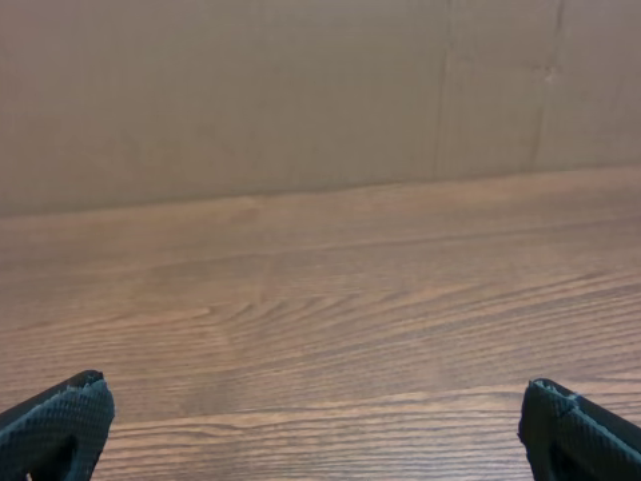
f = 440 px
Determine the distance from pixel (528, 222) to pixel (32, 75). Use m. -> They're about 0.617 m apart.
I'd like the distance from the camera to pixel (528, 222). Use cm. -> Pixel (528, 222) sits about 50.1 cm away.
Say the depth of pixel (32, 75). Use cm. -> 52.1 cm or so.
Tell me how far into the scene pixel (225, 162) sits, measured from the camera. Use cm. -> Roughly 59.3 cm.
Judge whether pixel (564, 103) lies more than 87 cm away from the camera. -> no
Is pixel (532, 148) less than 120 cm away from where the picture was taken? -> yes
